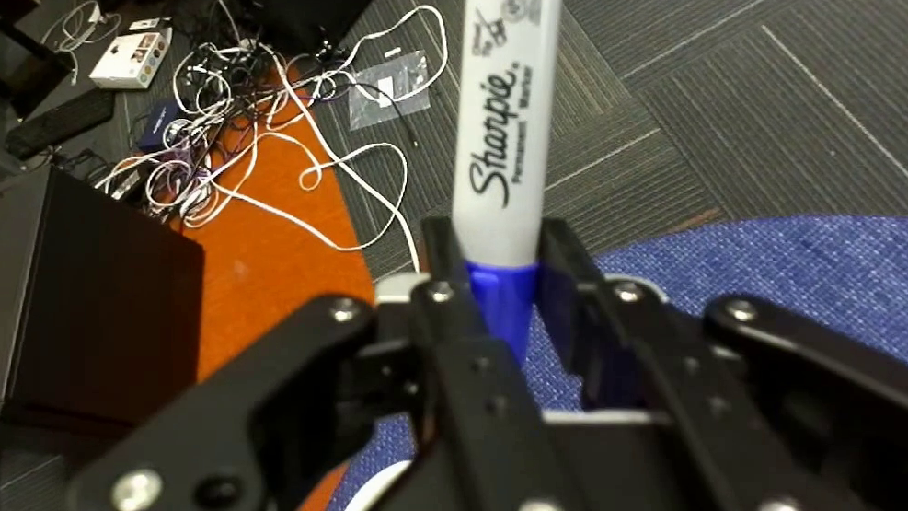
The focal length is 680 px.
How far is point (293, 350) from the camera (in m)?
0.108
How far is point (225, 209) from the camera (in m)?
1.496
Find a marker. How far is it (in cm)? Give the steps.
Location: (511, 67)
Opposite edges: (459, 107), (551, 114)
Apparent span = sqrt((551 - 459)^2 + (114 - 107)^2) = 92 px
Actual span ≈ 2.1 cm
Distance from the camera = focal length * actual span / apparent span = 680 * 2.1 / 92 = 15.5 cm
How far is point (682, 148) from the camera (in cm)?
112.0
